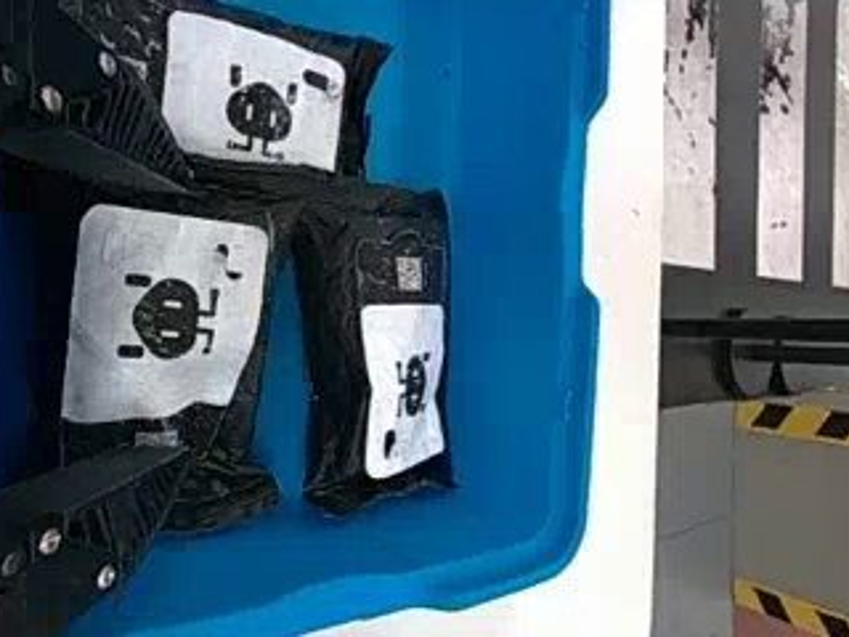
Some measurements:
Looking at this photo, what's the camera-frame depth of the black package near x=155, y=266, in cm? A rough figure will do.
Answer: Along the camera's viewing axis, the black package near x=155, y=266 is 16 centimetres out.
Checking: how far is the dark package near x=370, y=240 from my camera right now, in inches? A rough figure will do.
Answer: The range from the camera to the dark package near x=370, y=240 is 9 inches.
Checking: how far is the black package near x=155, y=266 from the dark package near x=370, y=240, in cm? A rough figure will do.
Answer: Measured point to point, the black package near x=155, y=266 and the dark package near x=370, y=240 are 9 centimetres apart.
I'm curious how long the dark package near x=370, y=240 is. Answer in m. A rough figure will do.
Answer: The maximum extent of the dark package near x=370, y=240 is roughly 0.12 metres.
